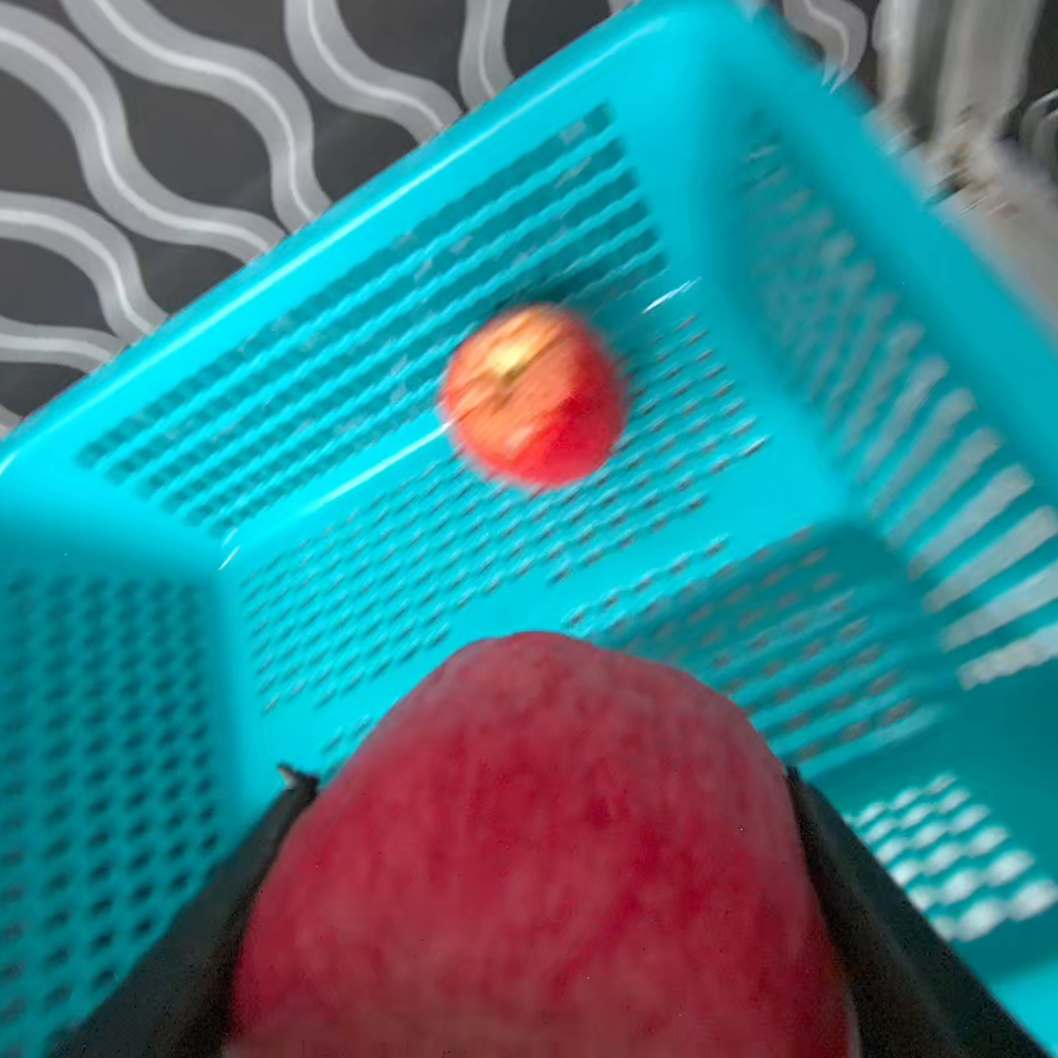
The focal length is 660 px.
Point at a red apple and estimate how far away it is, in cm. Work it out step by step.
Position in the image: (535, 384)
Edges: (483, 327), (589, 474)
Span in pixels = sqrt((589 - 483)**2 + (474 - 327)**2) = 181 px
Physical span ~ 6.6 cm
Depth = focal length * physical span / span in pixels = 660 * 6.6 / 181 = 24.1 cm
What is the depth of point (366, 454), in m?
0.315
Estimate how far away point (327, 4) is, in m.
0.204
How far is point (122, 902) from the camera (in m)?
0.242
